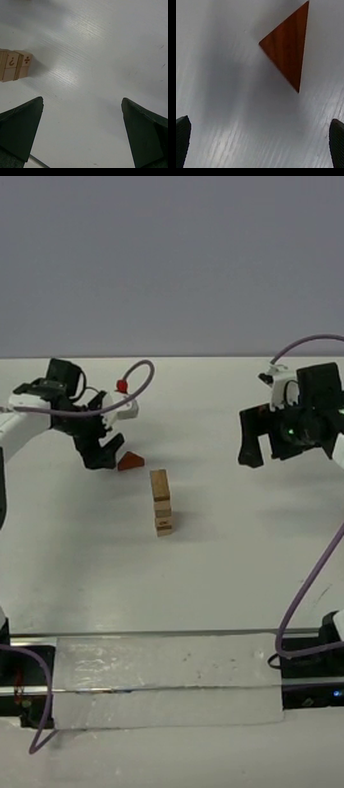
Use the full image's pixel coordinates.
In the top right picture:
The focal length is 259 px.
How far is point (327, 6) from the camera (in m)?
0.188
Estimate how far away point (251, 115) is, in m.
0.202
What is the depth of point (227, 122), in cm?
20.3
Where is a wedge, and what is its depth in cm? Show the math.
Position in the image: (288, 47)
Edge pixels: (259, 42), (303, 46)
Size in the image = √((303 − 259)² + (46 − 42)²) = 44 px
Actual size ≈ 2.9 cm
Distance from the camera = focal length × actual size ÷ size in the image = 259 × 2.9 ÷ 44 = 17.1 cm
